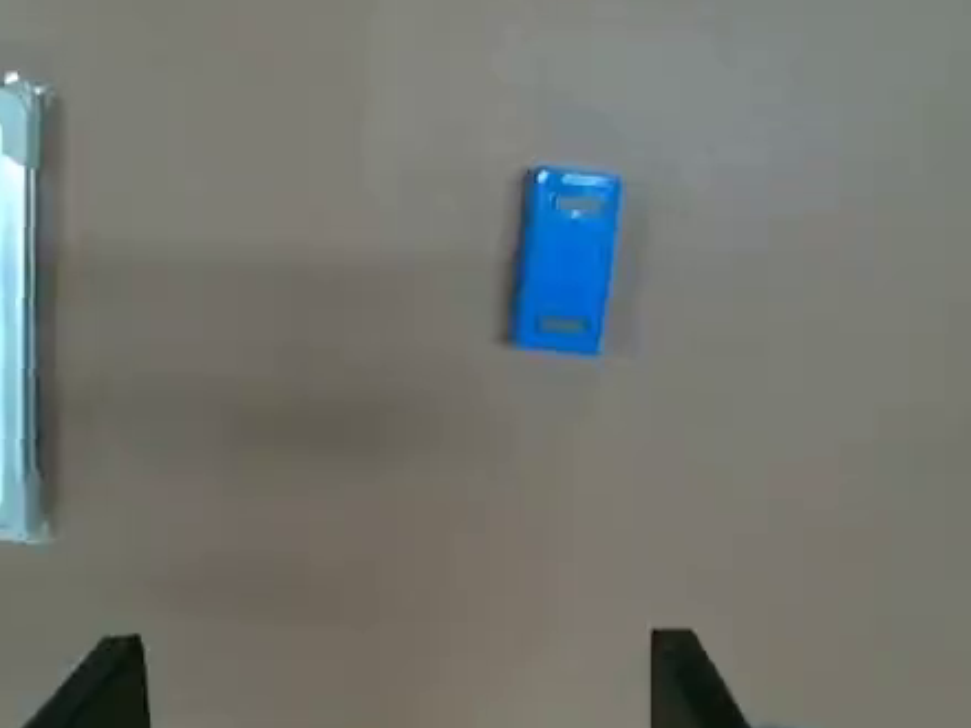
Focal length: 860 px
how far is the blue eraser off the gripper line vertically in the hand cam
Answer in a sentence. Nudge it 3.6 inches up.
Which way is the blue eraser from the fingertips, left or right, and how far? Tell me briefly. For the blue eraser: 3.0 inches to the right.
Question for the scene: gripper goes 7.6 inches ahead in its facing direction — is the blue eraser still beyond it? yes
